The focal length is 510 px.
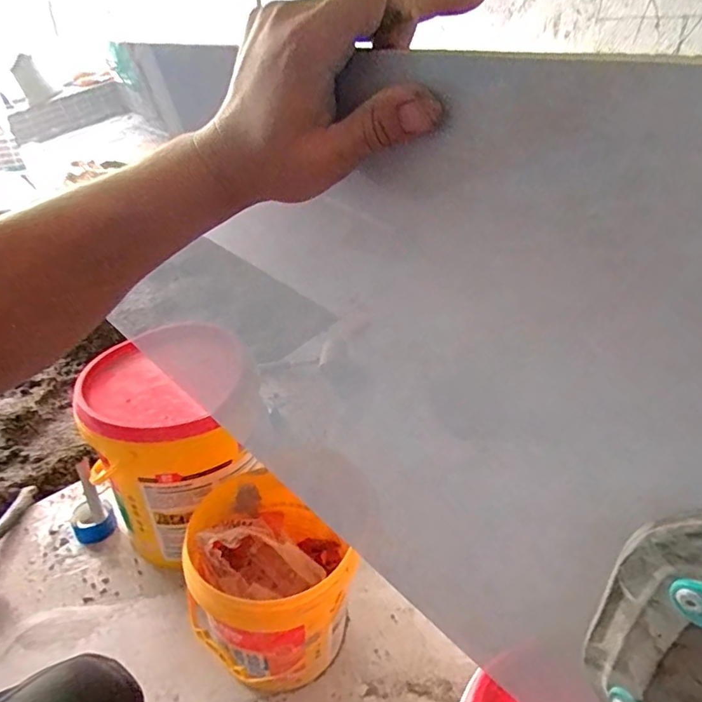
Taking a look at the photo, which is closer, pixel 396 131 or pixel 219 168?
pixel 396 131

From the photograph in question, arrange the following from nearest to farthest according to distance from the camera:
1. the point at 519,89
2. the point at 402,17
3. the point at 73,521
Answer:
1. the point at 519,89
2. the point at 402,17
3. the point at 73,521

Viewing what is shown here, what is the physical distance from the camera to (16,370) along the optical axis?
29.3 centimetres

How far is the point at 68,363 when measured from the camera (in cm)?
148.3

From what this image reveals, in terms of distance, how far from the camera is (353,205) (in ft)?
0.901

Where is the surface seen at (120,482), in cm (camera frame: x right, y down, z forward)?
(-36.3, 20.7, 80.1)

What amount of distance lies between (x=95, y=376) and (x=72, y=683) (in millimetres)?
540

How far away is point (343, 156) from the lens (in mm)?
238

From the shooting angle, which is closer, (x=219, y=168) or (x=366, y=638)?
(x=219, y=168)

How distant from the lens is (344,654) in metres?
0.801

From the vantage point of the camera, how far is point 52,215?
27.1cm

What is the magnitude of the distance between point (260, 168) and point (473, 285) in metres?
0.127

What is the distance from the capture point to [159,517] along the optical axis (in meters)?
0.843

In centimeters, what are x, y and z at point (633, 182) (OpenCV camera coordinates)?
(10.1, -6.0, 18.0)

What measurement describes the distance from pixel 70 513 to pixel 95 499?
0.237 feet

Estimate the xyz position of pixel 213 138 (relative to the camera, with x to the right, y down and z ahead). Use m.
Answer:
(-0.072, -0.112, 0.266)

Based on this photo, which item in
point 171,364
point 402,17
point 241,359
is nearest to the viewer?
point 402,17

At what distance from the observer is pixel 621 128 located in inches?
6.86

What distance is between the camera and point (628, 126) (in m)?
0.172

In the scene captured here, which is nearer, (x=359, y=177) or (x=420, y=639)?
(x=359, y=177)

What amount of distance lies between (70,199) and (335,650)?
2.553 feet

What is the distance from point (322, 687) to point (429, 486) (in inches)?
13.56

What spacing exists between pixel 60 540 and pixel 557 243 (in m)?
1.072
